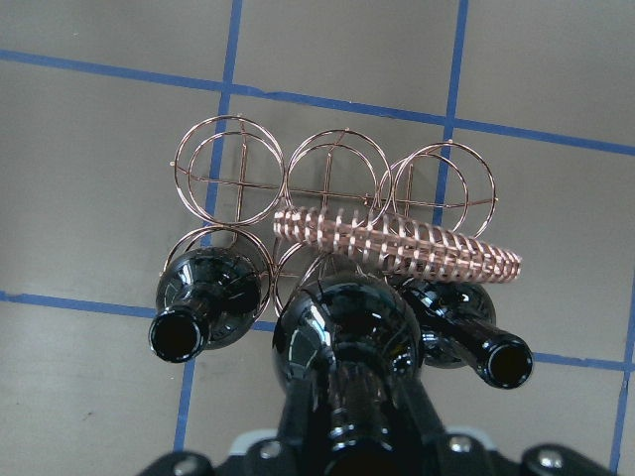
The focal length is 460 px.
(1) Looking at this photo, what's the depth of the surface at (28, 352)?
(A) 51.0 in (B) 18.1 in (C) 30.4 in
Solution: B
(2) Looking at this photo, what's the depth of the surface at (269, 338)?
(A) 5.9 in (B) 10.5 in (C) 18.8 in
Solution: C
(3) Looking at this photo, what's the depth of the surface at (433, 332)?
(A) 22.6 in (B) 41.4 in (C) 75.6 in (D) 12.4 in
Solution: D
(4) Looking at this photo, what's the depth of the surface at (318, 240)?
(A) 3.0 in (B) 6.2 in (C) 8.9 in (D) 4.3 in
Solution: B
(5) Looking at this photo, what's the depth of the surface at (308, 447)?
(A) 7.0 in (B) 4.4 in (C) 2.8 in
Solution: B
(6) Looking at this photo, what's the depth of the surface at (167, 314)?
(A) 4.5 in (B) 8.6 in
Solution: B
